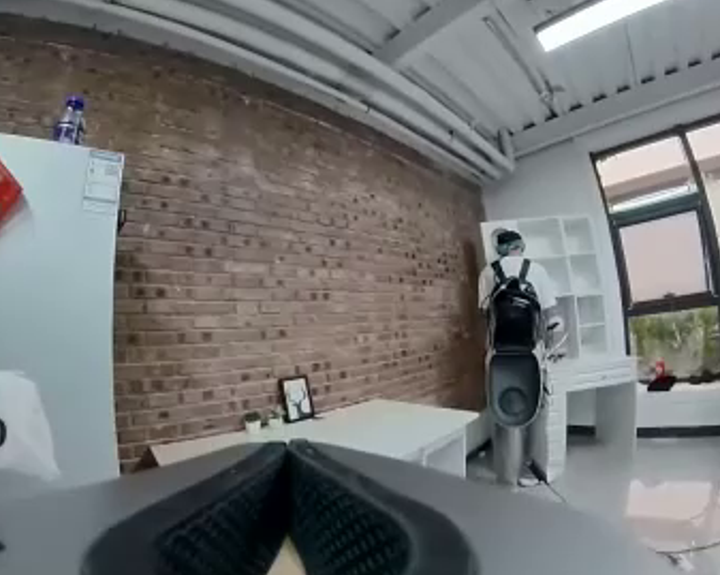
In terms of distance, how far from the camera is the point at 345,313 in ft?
5.661

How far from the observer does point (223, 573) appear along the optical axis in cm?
5.8

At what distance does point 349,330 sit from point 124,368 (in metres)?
1.110

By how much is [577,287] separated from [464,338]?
3.392 ft

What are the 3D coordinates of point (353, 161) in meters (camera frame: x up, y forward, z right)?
(0.792, 1.977, -0.022)

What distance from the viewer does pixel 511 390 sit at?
188.9 centimetres

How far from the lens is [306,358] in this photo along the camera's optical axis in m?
1.505

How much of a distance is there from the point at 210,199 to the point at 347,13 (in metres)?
1.409

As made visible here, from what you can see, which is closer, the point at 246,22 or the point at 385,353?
the point at 246,22

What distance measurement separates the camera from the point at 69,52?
83.6 cm

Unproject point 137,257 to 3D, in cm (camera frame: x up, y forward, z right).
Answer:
(11.6, 100.7, -81.2)

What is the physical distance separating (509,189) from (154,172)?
3.189 m

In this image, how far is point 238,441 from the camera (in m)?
1.064

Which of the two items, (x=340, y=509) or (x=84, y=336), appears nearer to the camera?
(x=340, y=509)

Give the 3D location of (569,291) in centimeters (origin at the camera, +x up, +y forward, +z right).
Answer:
(-3.0, 249.2, 169.0)

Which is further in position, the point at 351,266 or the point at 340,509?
the point at 351,266

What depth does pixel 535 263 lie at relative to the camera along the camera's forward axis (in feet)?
6.888

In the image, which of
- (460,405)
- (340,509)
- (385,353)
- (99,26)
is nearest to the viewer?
(340,509)

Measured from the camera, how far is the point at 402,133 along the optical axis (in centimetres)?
228.1

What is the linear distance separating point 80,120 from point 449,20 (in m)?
1.864

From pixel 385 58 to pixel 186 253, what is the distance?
1.713m

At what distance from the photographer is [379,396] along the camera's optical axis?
72.23 inches

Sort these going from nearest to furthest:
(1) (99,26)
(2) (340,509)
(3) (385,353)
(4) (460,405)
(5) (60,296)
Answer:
(2) (340,509), (5) (60,296), (1) (99,26), (3) (385,353), (4) (460,405)
